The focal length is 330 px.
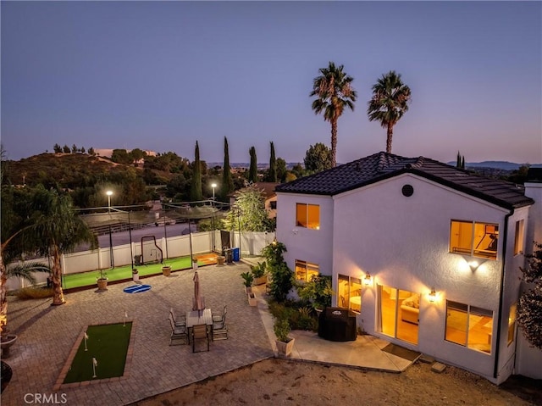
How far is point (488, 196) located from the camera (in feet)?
33.4

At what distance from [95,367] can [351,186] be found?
1132 centimetres

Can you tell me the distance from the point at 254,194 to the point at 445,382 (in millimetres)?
19945

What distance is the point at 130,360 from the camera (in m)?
11.4

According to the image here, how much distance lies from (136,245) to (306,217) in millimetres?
14065

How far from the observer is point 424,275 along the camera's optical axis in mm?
11922

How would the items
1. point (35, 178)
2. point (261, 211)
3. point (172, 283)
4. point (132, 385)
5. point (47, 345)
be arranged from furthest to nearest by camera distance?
point (35, 178)
point (261, 211)
point (172, 283)
point (47, 345)
point (132, 385)

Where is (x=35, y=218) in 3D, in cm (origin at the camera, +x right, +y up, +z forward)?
(-1023, -66, 1437)

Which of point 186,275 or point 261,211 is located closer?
point 186,275

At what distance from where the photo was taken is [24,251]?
14828 millimetres

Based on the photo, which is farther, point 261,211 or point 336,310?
point 261,211

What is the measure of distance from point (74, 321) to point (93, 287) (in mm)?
4674

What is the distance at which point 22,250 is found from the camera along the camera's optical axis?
48.2 ft

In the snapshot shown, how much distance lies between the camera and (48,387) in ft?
32.1

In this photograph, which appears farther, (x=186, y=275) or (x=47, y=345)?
(x=186, y=275)

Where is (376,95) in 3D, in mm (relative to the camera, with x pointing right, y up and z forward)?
(10268, 10474, 32125)

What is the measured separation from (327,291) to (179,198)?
49.1 meters

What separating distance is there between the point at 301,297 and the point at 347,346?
3.71 meters

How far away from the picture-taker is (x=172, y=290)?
61.5 ft

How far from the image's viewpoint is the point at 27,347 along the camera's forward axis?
12.3 m

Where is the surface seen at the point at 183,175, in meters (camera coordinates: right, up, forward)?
(-19.18, 5.93, 72.19)

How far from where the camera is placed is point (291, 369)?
11.1 meters

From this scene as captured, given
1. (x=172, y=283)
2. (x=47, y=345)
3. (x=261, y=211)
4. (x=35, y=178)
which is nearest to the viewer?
(x=47, y=345)
